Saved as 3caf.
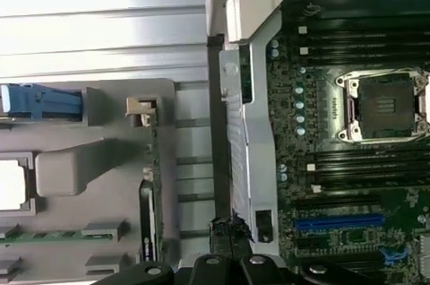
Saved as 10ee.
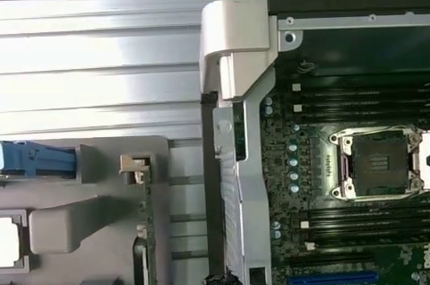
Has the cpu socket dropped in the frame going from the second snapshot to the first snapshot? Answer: No
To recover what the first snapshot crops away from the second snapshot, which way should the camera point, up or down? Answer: Up
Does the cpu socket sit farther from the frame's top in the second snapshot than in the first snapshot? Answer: Yes
